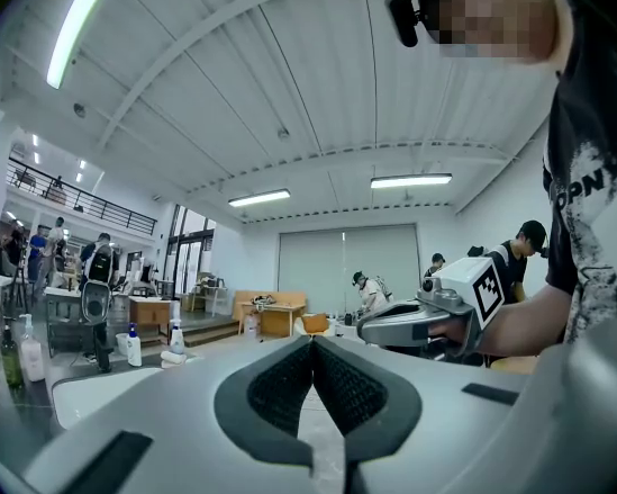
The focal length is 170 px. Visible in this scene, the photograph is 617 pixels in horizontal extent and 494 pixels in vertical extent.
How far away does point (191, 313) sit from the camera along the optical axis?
3791 mm

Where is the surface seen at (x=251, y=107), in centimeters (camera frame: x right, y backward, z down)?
(-60.7, -146.1, -147.4)

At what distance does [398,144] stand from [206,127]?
2407mm

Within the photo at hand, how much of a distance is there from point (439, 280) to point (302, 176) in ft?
9.098

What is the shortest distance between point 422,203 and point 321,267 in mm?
2768

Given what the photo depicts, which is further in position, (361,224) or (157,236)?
(157,236)

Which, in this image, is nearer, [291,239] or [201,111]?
[201,111]

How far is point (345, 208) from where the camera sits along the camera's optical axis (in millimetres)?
3811

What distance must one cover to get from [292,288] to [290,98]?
3781 mm

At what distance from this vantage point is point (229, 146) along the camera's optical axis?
2.004 meters

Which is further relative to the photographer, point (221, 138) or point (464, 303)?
point (221, 138)

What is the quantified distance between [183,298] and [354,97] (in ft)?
18.344

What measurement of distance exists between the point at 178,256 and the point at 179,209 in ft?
5.722

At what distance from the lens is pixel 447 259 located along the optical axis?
3.156 metres

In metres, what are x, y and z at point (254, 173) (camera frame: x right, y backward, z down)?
(-0.869, -2.561, -1.181)

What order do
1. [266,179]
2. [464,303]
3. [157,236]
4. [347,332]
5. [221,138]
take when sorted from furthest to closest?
[157,236], [347,332], [266,179], [221,138], [464,303]

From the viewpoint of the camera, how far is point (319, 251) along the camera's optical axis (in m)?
4.204

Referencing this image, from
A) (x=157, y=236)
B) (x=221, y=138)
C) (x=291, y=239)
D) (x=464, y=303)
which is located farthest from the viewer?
(x=157, y=236)

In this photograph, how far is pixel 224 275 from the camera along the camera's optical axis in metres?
4.670

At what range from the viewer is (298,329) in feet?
9.923

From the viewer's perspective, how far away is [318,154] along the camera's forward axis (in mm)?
2191

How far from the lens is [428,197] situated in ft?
9.968

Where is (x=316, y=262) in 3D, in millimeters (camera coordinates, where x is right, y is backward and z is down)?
(194, -4166, 390)
